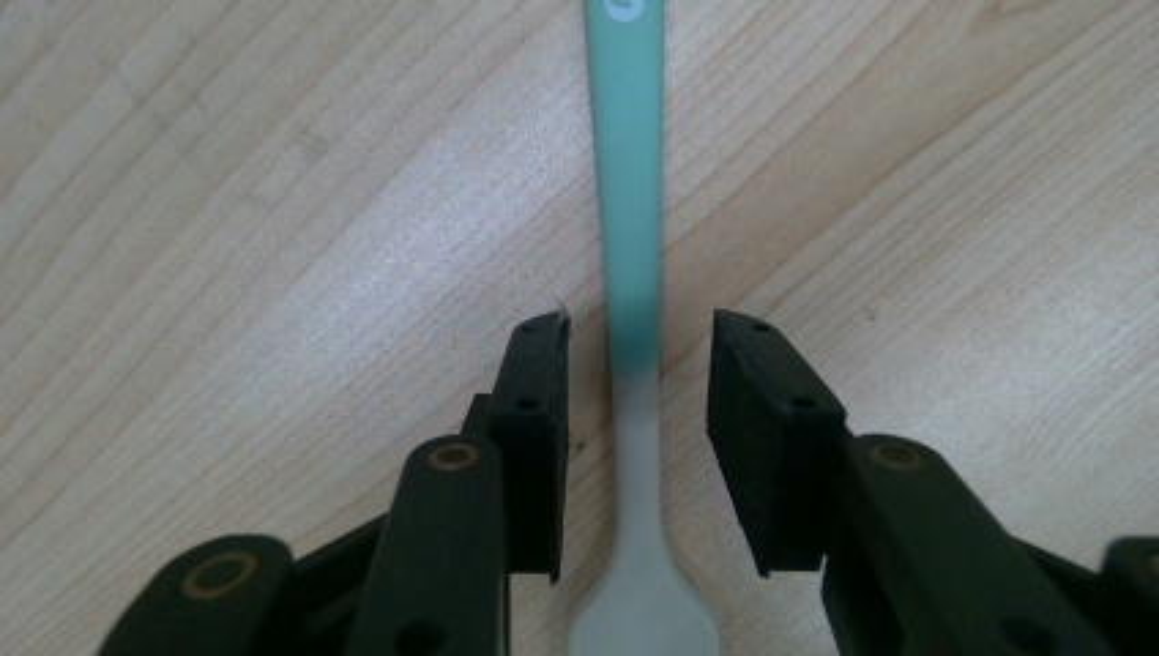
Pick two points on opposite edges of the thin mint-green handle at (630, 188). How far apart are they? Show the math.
Physical span ~ 1.2 cm
Opposite edges: (600, 188), (660, 188)
Span in pixels = 660 - 600 = 60 px
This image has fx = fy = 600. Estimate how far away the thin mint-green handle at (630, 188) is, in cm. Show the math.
Depth = focal length * physical span / span in pixels = 600 * 1.2 / 60 = 12.0 cm
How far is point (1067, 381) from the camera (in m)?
0.12
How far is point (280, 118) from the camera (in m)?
0.12
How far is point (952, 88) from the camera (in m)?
0.11
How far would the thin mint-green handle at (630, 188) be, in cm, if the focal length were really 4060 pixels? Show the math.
Depth = focal length * physical span / span in pixels = 4060 * 1.2 / 60 = 81.2 cm
